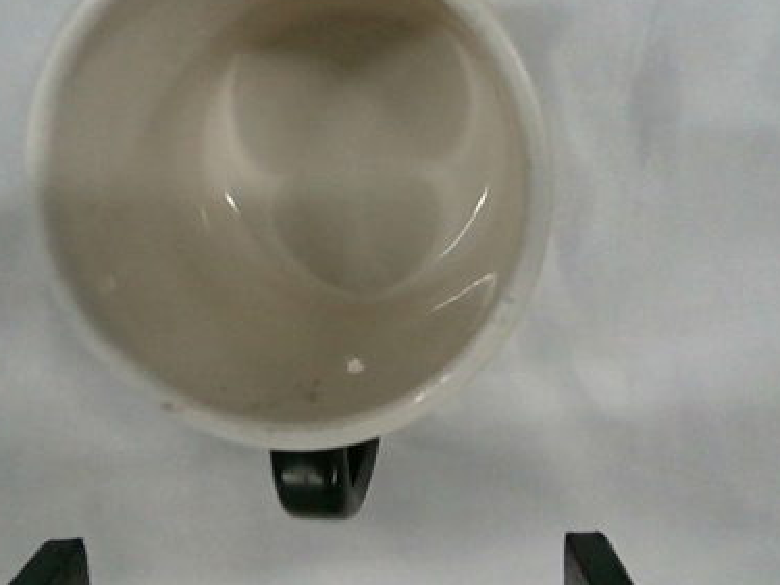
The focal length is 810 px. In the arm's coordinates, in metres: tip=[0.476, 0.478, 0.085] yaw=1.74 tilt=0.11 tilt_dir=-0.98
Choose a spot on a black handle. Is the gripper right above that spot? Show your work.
Black handle: pixel (319, 484)
Going straight down, the gripper lands at: (352, 470)
Offset right in the picture ≈ -0.008 m
Offset up in the picture ≈ -0.003 m
Picture right, in the arm's axes = (cos(yaw), sin(yaw)) = (cos(1.74), sin(1.74)) = (-0.168, 0.986)
Picture up, in the arm's axes = (-sin(yaw), cos(yaw)) = (-0.986, -0.168)
Move = offset right × picture right + offset up × picture up = -0.008 × (-0.168, 0.986) + (-0.003) × (-0.986, -0.168) = (0.004, -0.007) m
New position = tip + move = (0.476, 0.478) + (0.004, -0.007) = (0.480, 0.471) m
Distance to move = √(0.004² + (-0.007)²) = 0.008 m
Lined up (within 0.02 m)? 0.008 < 0.02, so yes
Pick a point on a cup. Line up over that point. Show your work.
Cup: pixel (290, 175)
Going straight down, the gripper lands at: (352, 470)
Offset right in the picture ≈ -0.017 m
Offset up in the picture ≈ 0.073 m
Picture right, in the arm's axes = (cos(yaw), sin(yaw)) = (cos(1.74), sin(1.74)) = (-0.168, 0.986)
Picture up, in the arm's axes = (-sin(yaw), cos(yaw)) = (-0.986, -0.168)
Move = offset right × picture right + offset up × picture up = -0.017 × (-0.168, 0.986) + 0.073 × (-0.986, -0.168) = (-0.069, -0.029) m
New position = tip + move = (0.476, 0.478) + (-0.069, -0.029) = (0.407, 0.449) m
Distance to move = √((-0.069)² + (-0.029)²) = 0.075 m
Already lined up (within 0.02 m)? 0.075 ≥ 0.02, so no
